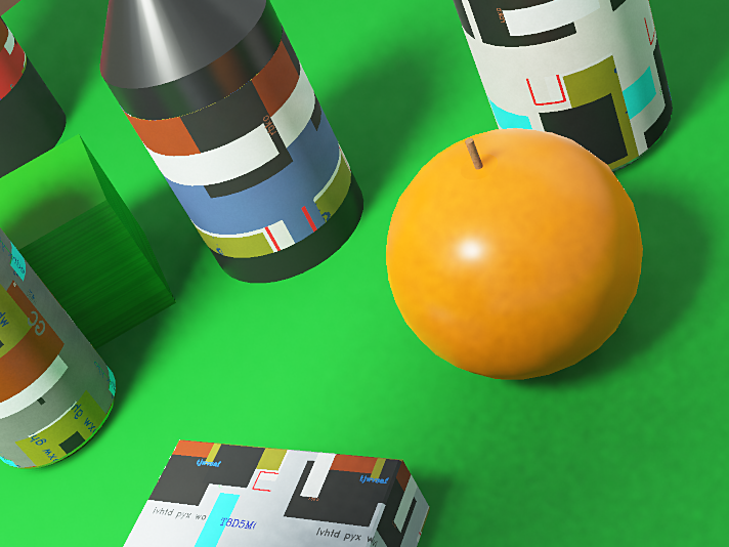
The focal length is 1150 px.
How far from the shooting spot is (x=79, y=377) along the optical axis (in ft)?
1.379

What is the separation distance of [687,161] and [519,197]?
120 millimetres

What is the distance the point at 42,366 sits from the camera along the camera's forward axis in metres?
0.405

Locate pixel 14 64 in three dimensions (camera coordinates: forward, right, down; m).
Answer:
(0.584, -0.178, -0.107)

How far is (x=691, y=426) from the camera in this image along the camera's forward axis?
0.342m

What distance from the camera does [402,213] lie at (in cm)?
35.4

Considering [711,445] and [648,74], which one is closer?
[711,445]

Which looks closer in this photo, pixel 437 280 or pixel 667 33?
pixel 437 280

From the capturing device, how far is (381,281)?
0.438 m

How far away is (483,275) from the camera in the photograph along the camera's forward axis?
13.00 inches

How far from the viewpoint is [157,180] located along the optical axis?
547 millimetres

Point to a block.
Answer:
(80, 241)

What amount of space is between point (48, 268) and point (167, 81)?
0.317ft

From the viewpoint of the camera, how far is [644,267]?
15.53 inches

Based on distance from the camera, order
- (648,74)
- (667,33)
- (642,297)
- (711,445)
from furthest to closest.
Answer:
(667,33) → (648,74) → (642,297) → (711,445)

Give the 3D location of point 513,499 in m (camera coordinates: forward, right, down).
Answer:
(0.347, 0.045, 0.068)

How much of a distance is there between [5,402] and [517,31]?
0.220m

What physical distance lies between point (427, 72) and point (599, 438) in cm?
23.2
